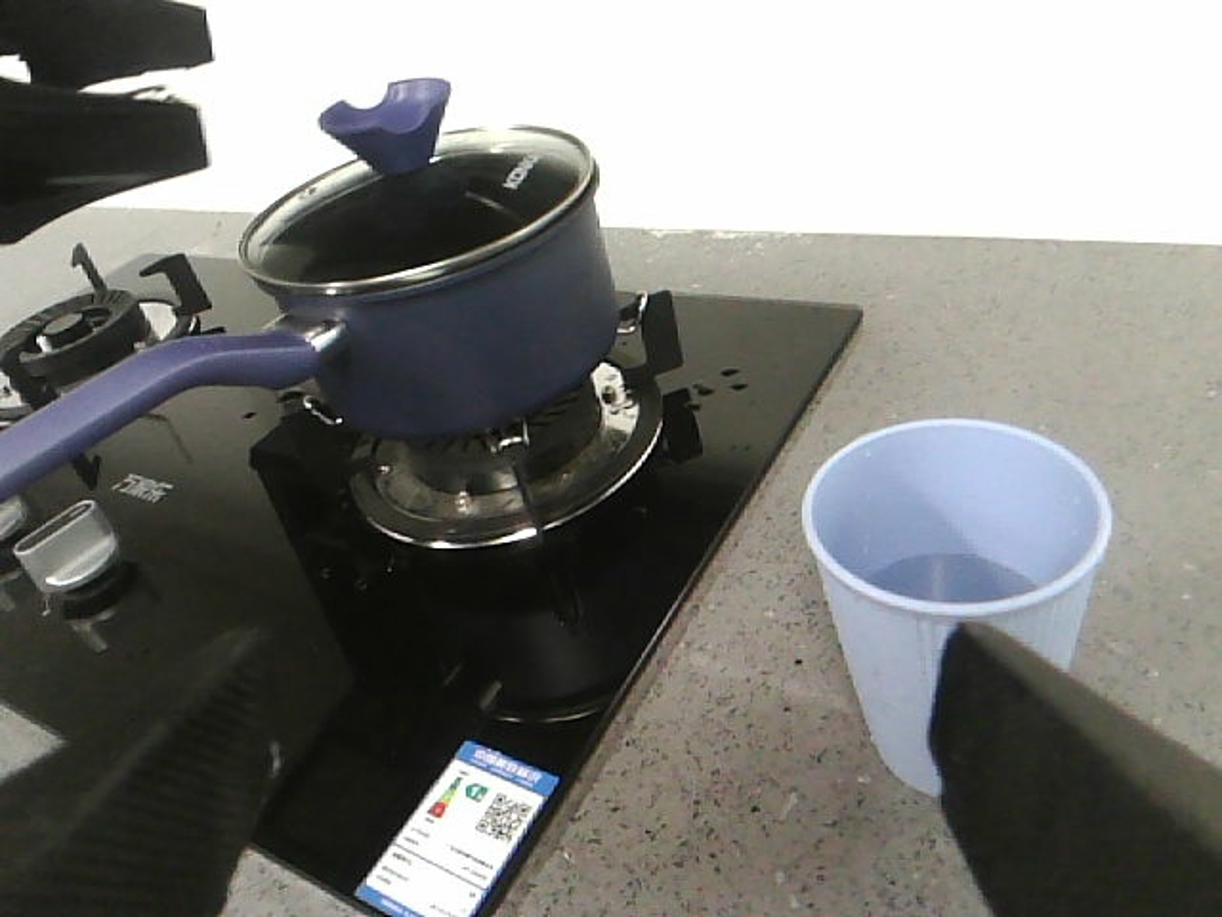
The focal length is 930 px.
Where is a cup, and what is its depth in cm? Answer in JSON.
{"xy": [940, 524], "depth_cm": 31.7}
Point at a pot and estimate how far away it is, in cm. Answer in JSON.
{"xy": [434, 272], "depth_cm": 38.0}
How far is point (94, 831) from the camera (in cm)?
7.3
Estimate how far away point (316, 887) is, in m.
0.33
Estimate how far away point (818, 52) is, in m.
0.58
